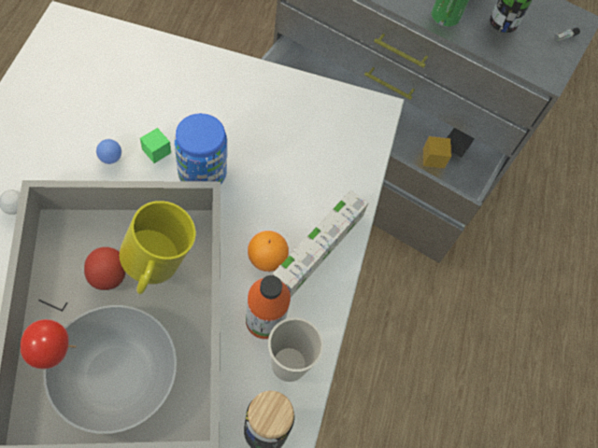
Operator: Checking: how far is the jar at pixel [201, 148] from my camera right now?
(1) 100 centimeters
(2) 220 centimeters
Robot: 1
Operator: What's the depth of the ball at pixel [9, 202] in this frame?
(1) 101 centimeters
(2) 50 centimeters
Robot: 1
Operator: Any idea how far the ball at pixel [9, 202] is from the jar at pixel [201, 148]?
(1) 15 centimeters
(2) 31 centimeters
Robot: 2
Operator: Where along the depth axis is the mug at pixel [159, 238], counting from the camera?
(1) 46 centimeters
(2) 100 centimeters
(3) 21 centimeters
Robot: 2
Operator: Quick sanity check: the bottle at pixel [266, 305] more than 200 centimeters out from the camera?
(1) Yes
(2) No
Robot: 2
